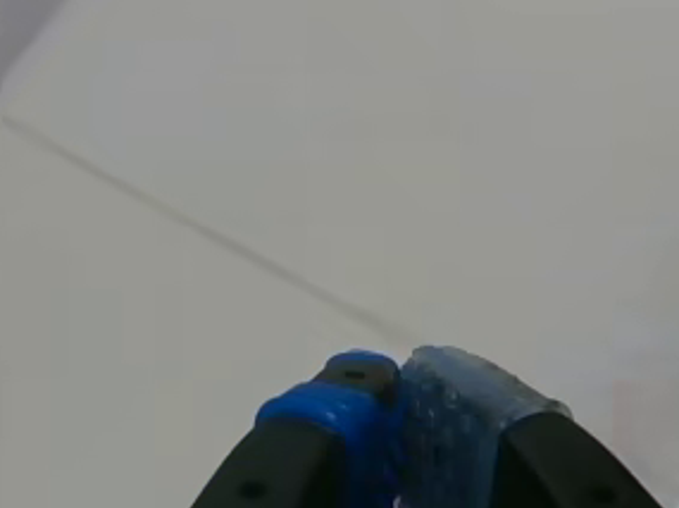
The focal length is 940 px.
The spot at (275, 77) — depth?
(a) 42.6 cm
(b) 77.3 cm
a
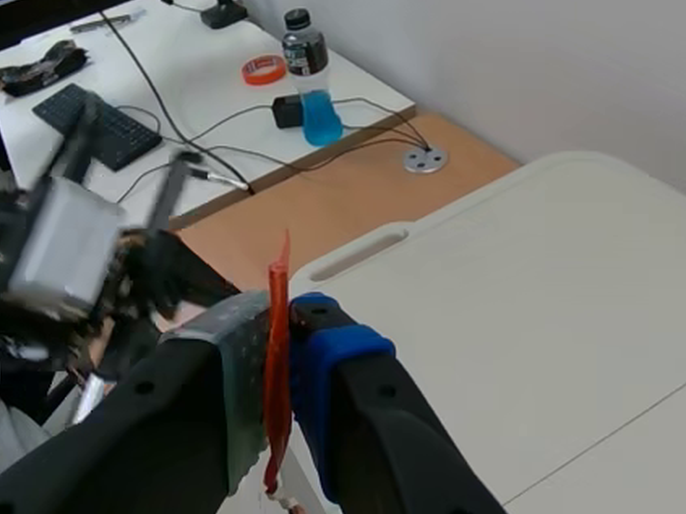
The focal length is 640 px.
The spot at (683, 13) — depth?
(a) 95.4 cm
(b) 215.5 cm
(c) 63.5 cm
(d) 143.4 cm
c
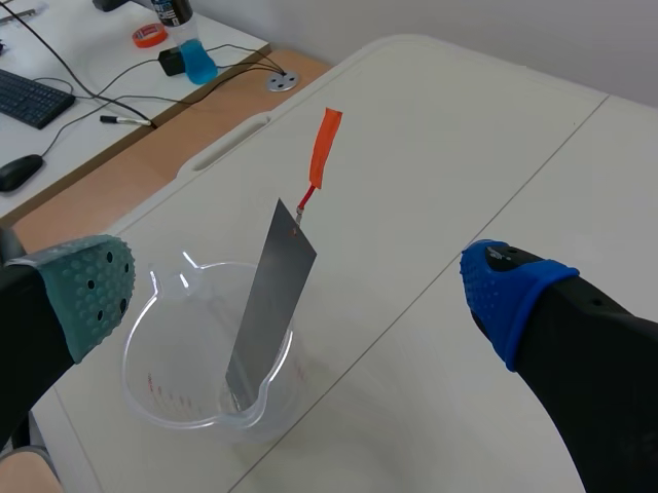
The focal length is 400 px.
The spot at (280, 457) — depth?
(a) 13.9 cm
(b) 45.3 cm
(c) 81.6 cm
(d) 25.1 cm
d
